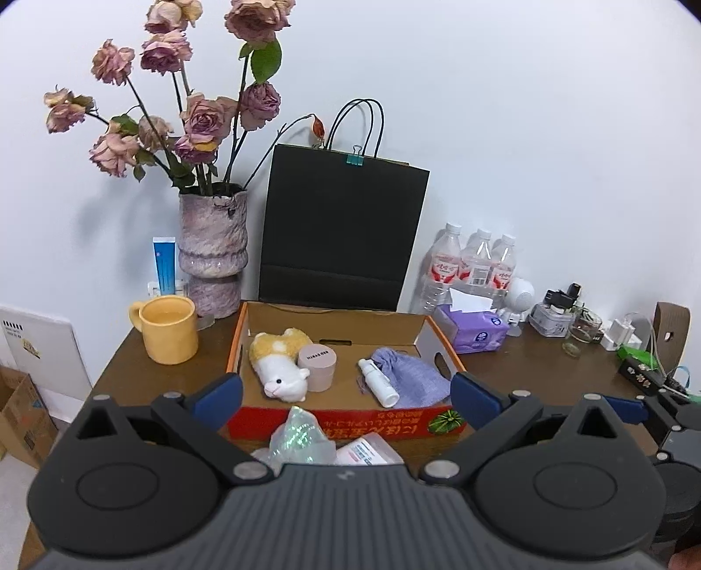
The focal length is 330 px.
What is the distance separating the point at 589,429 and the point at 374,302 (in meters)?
0.52

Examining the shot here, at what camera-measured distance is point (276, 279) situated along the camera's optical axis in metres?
0.55

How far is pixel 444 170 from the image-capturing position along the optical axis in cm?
61.0

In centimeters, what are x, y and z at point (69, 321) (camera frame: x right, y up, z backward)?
(-78.7, -7.4, -67.6)

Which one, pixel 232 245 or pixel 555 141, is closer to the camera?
pixel 232 245

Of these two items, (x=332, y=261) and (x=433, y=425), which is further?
(x=332, y=261)

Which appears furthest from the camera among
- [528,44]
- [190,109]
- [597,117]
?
[597,117]

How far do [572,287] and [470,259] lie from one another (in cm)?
38.8

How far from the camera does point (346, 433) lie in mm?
383

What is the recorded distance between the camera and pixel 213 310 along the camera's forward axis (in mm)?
579

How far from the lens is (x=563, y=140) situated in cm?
58.4

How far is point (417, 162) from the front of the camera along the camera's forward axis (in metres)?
0.60

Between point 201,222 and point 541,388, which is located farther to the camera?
point 541,388

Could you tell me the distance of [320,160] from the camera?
47.8 centimetres

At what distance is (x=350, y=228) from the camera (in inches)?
20.72

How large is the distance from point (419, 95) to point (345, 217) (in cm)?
29.5

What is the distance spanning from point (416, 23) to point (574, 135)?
1.483 ft

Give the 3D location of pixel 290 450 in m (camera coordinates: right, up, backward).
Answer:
(-0.054, -0.148, -0.284)

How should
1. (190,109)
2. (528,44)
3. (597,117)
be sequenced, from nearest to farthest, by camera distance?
(190,109), (528,44), (597,117)

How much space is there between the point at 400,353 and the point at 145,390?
1.406ft

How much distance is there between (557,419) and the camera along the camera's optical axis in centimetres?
7.8

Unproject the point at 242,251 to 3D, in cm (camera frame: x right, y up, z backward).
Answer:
(-18.8, 7.8, -56.6)
